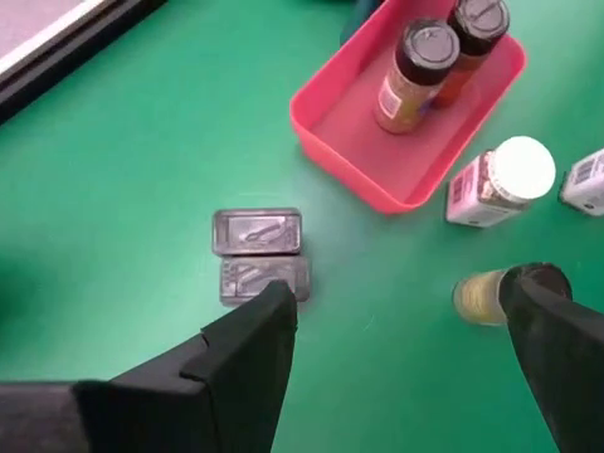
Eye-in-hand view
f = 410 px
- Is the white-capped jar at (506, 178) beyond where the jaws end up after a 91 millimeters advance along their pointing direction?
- yes
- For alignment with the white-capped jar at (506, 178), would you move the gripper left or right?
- right
